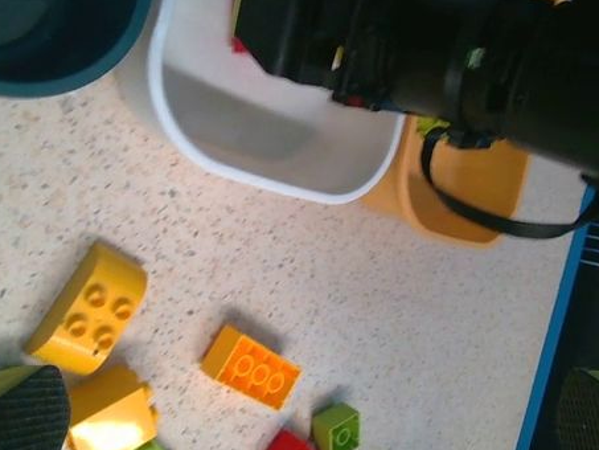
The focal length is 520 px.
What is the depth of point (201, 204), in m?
0.30
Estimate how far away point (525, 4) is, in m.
0.18
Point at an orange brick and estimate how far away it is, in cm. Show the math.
Pixel: (251, 367)
Edges: (236, 390), (263, 346)
Span in pixels = √((263 - 236)² + (390 - 346)²) = 52 px
Physical span ≈ 3.1 cm
Depth = focal length × physical span / span in pixels = 520 × 3.1 / 52 = 31.0 cm
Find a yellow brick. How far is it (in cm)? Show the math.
Pixel: (87, 310)
Edges: (59, 293), (121, 334)
Span in pixels = √((121 - 59)² + (334 - 293)²) = 74 px
Physical span ≈ 3.6 cm
Depth = focal length × physical span / span in pixels = 520 × 3.6 / 74 = 25.3 cm
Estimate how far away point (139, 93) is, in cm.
23.1
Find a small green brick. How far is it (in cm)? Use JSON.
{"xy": [336, 429], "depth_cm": 39.0}
